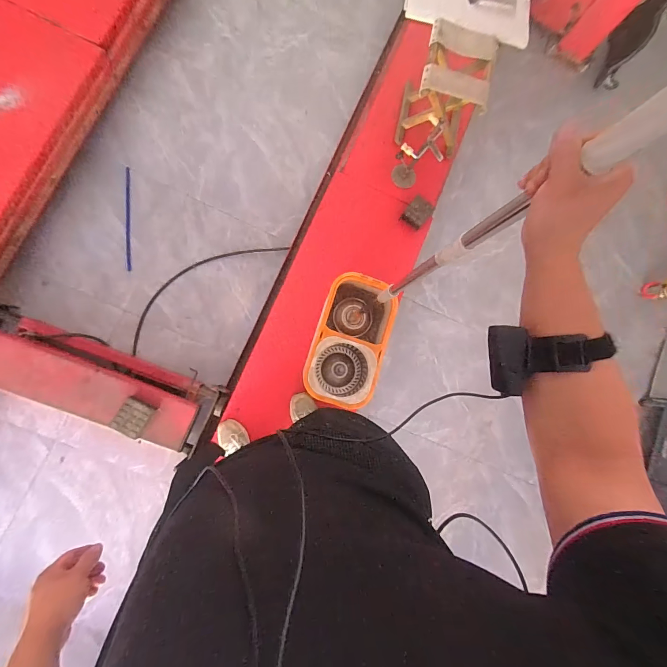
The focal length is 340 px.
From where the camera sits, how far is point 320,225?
54.77 inches

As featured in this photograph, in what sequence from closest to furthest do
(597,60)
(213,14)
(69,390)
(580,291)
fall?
(580,291), (69,390), (213,14), (597,60)

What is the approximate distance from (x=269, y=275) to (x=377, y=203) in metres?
0.56

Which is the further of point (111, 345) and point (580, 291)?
point (111, 345)

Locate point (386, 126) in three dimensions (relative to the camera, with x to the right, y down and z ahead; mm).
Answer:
(219, -853, 1390)

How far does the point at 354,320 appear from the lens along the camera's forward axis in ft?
4.09

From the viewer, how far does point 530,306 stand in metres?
0.36

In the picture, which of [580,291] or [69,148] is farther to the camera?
[69,148]

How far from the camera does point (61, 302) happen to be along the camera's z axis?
1236 millimetres

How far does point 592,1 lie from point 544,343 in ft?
7.26

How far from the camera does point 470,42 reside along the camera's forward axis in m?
1.19

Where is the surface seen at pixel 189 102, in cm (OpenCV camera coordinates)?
(-63.2, -101.6, 148.1)

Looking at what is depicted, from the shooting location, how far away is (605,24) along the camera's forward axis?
63.21 inches

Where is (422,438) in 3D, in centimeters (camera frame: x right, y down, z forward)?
(39.9, 46.8, 150.4)

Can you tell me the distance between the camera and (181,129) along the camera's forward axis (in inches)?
57.33

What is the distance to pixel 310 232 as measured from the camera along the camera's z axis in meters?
1.38

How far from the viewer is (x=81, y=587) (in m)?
0.44

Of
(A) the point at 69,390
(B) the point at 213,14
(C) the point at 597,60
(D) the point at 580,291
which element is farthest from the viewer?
(C) the point at 597,60

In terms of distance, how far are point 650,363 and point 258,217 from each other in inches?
79.95

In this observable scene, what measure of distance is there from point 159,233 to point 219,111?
1.993ft

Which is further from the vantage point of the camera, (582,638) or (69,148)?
(69,148)

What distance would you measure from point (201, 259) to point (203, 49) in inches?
37.75

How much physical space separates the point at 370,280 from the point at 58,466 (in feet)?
4.40
